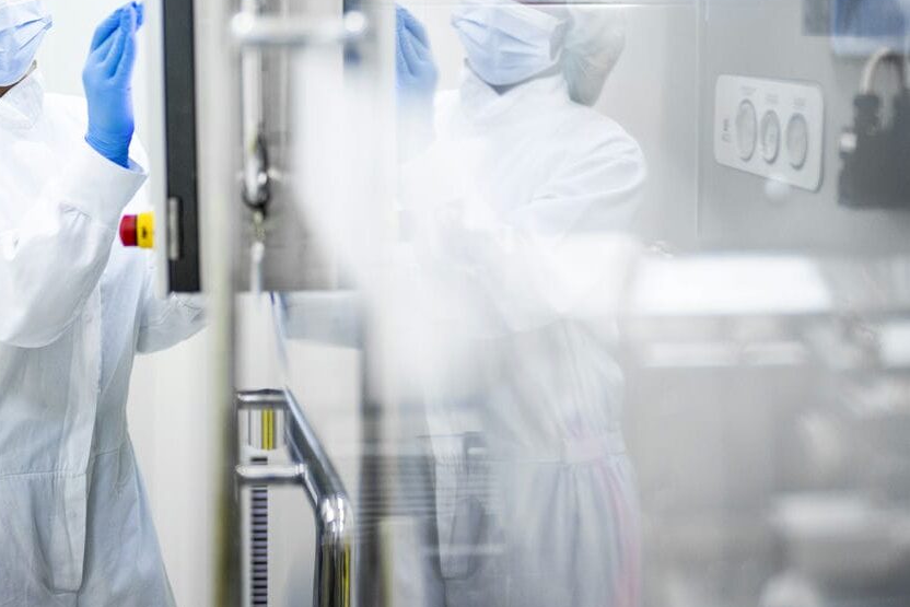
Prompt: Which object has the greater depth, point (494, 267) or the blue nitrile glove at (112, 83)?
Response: the blue nitrile glove at (112, 83)

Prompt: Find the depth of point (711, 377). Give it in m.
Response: 1.46 meters

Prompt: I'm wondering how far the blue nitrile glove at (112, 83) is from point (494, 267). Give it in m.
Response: 0.66 meters

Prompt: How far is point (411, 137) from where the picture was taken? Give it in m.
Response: 1.54 meters

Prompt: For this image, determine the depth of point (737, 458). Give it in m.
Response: 1.47 meters

